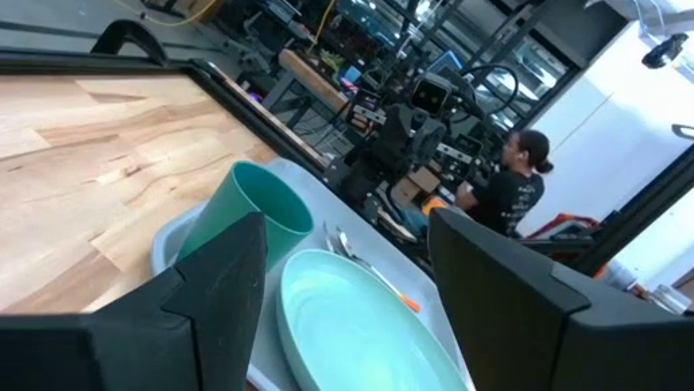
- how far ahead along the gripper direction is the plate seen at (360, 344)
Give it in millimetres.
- It's 254 millimetres.
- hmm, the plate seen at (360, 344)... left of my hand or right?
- right
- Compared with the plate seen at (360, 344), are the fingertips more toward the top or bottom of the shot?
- The fingertips are nearer the top of the shot than the plate seen at (360, 344).
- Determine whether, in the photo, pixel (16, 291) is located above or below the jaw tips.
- In the photo, pixel (16, 291) is below the jaw tips.
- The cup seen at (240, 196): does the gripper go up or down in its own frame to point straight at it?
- It's down in the gripper's frame.
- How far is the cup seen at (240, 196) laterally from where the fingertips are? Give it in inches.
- Probably 2.2 inches to the left.
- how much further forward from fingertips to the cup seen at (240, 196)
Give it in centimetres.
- That'd be 17.4 centimetres.
